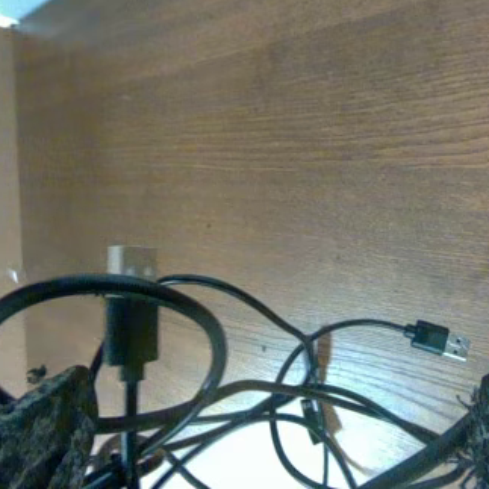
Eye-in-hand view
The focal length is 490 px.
[request] how far forward along the gripper's axis is the small plug seen at 430,336 relative to the finger tips
Tell me briefly.
[reply] The small plug seen at 430,336: 0.187 m.
[request] Tell me the sideways distance I'd have to cover to line up with the small plug seen at 430,336. Tell me briefly.
[reply] 0.091 m to the right, roughly.
